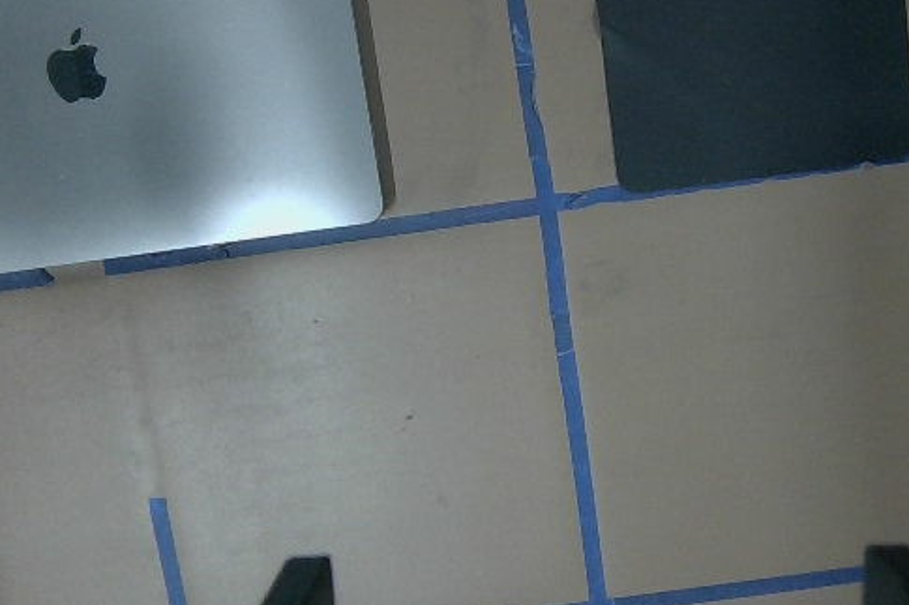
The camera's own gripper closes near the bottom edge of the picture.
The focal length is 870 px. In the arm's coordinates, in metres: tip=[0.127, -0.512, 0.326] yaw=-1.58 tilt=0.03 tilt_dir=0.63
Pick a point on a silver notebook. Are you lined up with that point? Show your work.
Silver notebook: pixel (150, 51)
Going straight down, the gripper lands at: (563, 320)
Gap right in the picture ≈ -0.219 m
Gap up in the picture ≈ 0.150 m
Picture right, in the arm's axes = (cos(yaw), sin(yaw)) = (cos(-1.58), sin(-1.58)) = (-0.009, -1.000)
Picture up, in the arm's axes = (-sin(yaw), cos(yaw)) = (1.000, -0.009)
Move = gap right * picture right + gap up * picture up = -0.219 * (-0.009, -1.000) + 0.150 * (1.000, -0.009) = (0.152, 0.218) m
New position = tip + move = (0.127, -0.512) + (0.152, 0.218) = (0.279, -0.294) m
Distance to move = sqrt(0.152^2 + 0.218^2) = 0.266 m
Lined up (within 0.02 m)? 0.266 >= 0.02, so no
